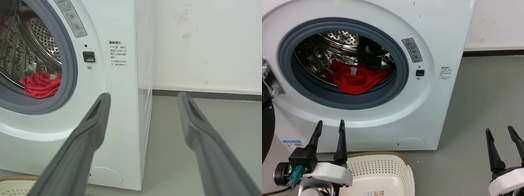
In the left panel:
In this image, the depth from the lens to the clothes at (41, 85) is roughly 52.6 centimetres.
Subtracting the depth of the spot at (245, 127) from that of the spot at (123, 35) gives -50.9 centimetres.
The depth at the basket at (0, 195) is 51.5 centimetres.
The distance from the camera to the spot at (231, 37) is 78.5 centimetres.
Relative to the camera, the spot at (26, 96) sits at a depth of 51.5 centimetres.
